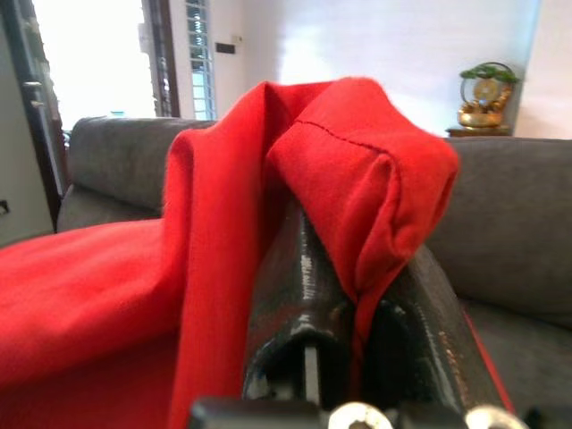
Who's farther from the camera here, point 566,357 or point 237,177? Point 566,357 is the more distant one.
Who's farther from the camera here, point 365,312 or point 530,388? Point 530,388 is the more distant one.
Determine the distance from point 514,232 to point 480,208. About 4.4 centimeters apart.
Next, the distance between point 365,312 and point 530,388. Roughly 47.0 centimeters.
Under 20 centimeters from the camera, point 545,162? no
